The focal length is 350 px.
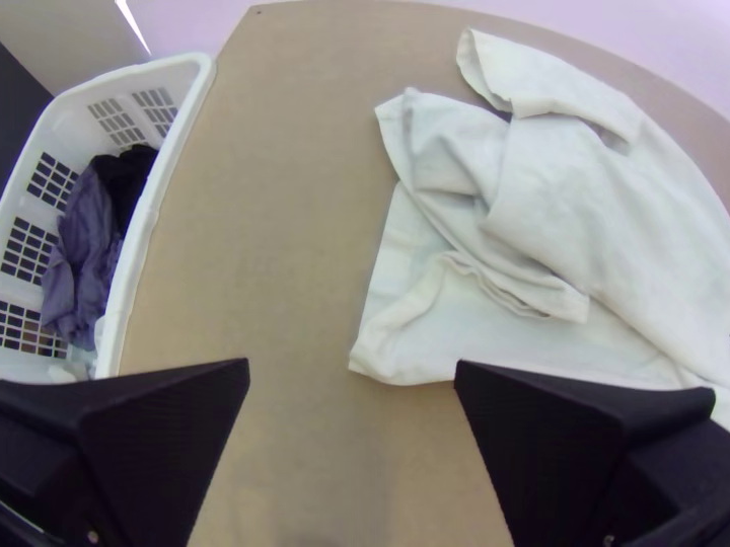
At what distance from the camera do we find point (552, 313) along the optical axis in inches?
8.84

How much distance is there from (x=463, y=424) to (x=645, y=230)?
0.211m

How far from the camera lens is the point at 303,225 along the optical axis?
0.281 meters

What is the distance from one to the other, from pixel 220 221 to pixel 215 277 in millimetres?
51

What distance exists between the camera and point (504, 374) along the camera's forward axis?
0.083 meters

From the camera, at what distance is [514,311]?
0.243m

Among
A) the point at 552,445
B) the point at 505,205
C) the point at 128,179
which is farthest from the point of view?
the point at 128,179

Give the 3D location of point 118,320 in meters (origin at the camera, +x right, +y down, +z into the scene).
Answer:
(-0.220, 0.041, 0.254)

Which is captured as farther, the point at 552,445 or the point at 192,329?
the point at 192,329

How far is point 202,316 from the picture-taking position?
265 millimetres

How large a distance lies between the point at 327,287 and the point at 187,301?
123 mm

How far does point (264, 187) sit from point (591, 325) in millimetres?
301

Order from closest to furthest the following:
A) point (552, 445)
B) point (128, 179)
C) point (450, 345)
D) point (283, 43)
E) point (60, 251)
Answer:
point (552, 445) < point (450, 345) < point (283, 43) < point (60, 251) < point (128, 179)

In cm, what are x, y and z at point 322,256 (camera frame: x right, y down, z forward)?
(-3.3, -1.3, 27.3)

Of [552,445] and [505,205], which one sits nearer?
[552,445]

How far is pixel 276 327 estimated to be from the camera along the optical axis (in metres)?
0.260

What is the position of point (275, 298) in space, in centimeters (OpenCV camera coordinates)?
(-7.0, 1.9, 26.6)

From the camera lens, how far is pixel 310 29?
0.358 metres

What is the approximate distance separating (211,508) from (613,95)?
1.695ft

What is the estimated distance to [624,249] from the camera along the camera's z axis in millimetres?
206

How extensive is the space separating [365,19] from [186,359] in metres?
0.434

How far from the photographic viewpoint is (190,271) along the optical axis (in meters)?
0.276

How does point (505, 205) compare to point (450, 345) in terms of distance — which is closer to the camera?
point (505, 205)
